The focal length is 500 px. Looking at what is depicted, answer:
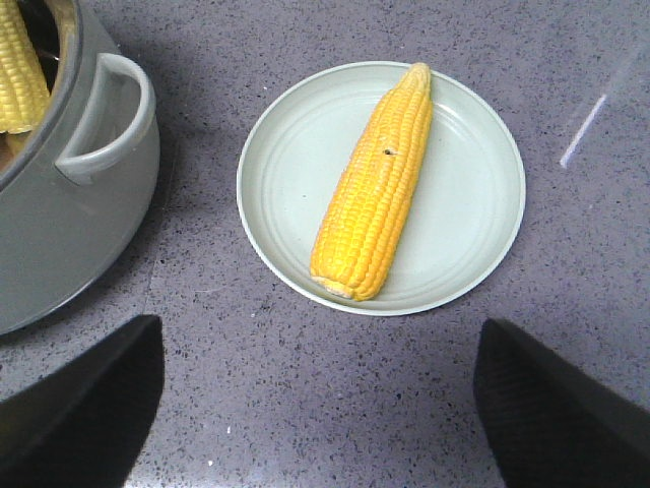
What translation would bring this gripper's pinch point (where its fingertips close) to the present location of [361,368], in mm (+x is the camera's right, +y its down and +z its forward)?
(22, 59, 206)

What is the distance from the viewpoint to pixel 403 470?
303mm

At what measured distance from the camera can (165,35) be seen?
0.447m

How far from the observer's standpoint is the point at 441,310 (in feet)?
1.112

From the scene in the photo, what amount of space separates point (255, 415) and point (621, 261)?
262 millimetres

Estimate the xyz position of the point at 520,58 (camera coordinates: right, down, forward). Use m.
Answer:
(0.159, -0.140, 0.420)

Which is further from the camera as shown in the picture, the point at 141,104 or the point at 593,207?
the point at 593,207

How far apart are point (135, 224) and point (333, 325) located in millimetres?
147

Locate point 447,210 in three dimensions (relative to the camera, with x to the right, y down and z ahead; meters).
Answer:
(0.085, -0.013, 0.358)

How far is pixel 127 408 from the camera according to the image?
0.328 feet

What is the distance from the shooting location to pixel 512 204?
34.0 cm

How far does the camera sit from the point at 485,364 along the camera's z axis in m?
0.117

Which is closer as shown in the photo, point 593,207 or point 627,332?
point 627,332

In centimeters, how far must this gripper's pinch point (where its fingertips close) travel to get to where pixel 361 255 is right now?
18.8

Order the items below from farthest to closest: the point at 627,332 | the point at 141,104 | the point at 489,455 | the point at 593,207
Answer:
the point at 593,207
the point at 627,332
the point at 489,455
the point at 141,104

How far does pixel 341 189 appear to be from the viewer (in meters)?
0.330

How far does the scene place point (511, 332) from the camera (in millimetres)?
110

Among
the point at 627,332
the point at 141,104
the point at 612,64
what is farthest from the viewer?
the point at 612,64

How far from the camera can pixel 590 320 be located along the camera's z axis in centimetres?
33.3

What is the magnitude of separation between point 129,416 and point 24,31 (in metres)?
0.293

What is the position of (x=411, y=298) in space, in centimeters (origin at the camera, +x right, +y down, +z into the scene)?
(5.5, 4.5, 32.9)

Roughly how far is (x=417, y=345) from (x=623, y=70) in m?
0.281

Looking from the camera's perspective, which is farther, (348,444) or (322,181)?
(322,181)

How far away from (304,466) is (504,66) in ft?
1.100

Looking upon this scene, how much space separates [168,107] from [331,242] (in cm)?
20.0

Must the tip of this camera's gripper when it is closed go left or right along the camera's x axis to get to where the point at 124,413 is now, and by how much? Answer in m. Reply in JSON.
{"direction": "left", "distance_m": 0.039}

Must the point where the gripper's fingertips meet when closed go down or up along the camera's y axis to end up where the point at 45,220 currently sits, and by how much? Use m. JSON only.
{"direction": "up", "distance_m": 0.035}
